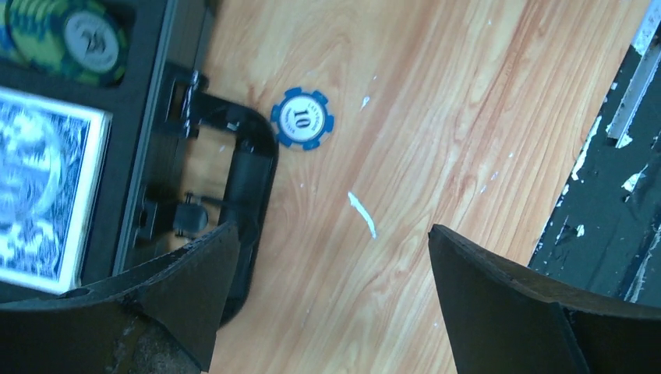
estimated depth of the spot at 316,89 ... 21.3 cm.
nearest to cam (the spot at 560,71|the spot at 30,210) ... The spot at 30,210.
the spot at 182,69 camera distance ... 16.5 cm.
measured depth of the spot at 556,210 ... 21.3 cm.
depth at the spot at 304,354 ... 22.1 cm.
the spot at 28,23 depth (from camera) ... 14.6 cm.
